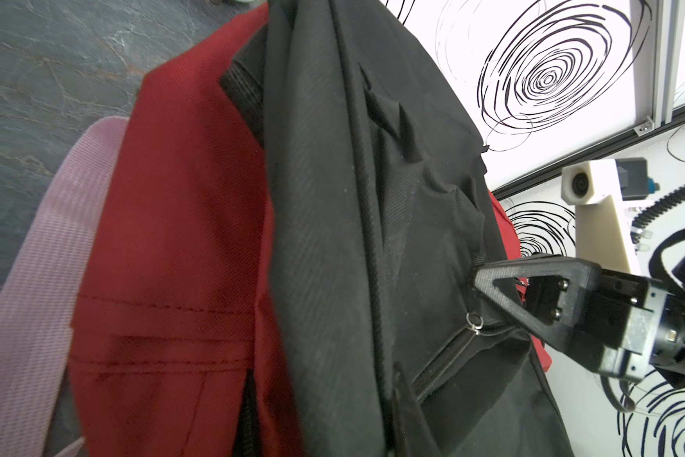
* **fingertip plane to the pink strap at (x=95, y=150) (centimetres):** 8.0
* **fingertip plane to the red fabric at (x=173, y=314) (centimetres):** 1.2
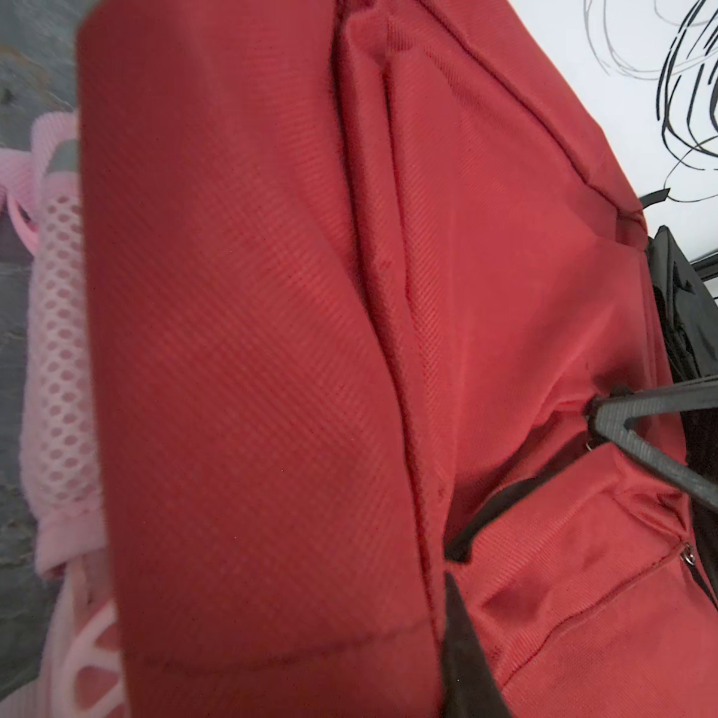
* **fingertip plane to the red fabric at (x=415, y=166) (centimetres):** 5.9
